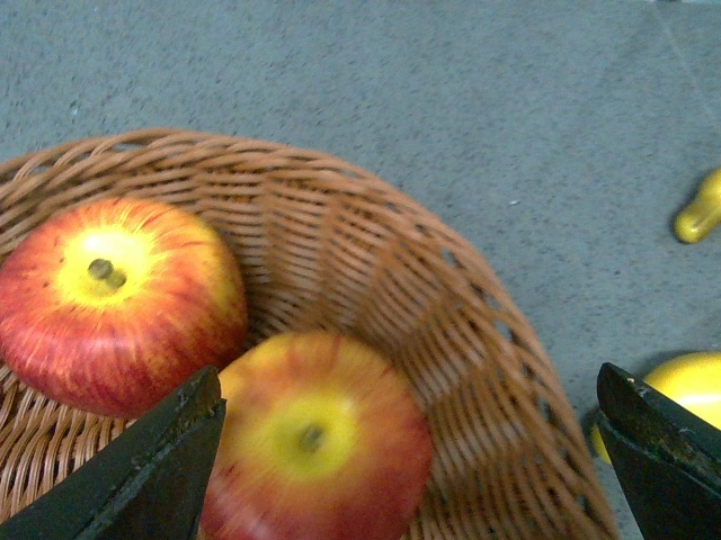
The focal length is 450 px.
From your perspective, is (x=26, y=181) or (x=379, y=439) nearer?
(x=379, y=439)

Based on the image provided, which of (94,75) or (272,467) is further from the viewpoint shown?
(94,75)

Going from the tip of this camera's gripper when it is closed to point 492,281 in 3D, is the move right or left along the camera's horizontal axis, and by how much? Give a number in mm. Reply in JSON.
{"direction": "right", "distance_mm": 36}

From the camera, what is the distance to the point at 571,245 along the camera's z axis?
0.248m

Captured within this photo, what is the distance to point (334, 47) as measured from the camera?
0.990 ft

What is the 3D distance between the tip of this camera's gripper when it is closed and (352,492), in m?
0.039

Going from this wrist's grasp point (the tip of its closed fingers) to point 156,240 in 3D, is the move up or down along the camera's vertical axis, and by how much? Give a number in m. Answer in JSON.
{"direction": "up", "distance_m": 0.029}

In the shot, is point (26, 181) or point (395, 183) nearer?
point (26, 181)

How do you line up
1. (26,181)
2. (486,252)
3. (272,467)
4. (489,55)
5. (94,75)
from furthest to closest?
(489,55) → (94,75) → (486,252) → (26,181) → (272,467)

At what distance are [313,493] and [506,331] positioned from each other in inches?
3.18

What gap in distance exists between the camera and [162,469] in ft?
0.245

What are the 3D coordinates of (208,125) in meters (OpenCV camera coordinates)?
(-0.087, -0.087, 0.256)

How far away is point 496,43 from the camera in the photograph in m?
0.328

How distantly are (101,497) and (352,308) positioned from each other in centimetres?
13.4

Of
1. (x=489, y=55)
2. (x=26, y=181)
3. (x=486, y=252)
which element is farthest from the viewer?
(x=489, y=55)

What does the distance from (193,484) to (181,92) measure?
245 millimetres

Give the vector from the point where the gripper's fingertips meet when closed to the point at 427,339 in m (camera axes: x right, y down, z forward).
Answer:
(0.015, 0.005, 0.067)

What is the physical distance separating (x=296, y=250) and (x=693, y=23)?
407 mm

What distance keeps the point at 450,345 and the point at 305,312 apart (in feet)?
0.228

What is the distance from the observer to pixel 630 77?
32.8 centimetres

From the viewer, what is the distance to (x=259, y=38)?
11.72 inches

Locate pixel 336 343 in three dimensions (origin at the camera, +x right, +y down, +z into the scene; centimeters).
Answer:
(-0.7, 2.1, 13.9)

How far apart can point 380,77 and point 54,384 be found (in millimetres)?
254

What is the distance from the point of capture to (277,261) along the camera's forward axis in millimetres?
193

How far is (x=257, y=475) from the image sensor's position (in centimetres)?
11.0

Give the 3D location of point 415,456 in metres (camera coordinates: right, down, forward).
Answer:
(0.016, 0.051, 0.127)

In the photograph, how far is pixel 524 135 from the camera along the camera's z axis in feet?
0.933
